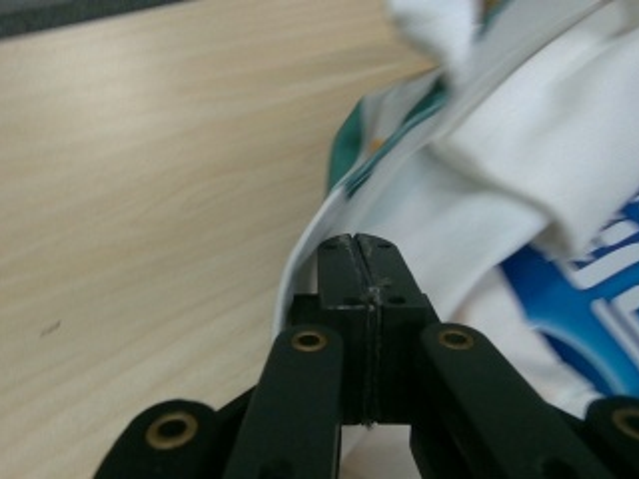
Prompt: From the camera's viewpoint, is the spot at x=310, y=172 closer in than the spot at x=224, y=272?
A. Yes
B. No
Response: B

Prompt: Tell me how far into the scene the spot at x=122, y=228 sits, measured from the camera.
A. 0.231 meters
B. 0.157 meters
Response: A

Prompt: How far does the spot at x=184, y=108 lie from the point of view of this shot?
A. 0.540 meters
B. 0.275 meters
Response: B

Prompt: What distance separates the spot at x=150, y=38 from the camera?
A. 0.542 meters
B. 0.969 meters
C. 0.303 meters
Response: C

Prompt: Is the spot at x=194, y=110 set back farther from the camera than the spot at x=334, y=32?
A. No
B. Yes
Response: A

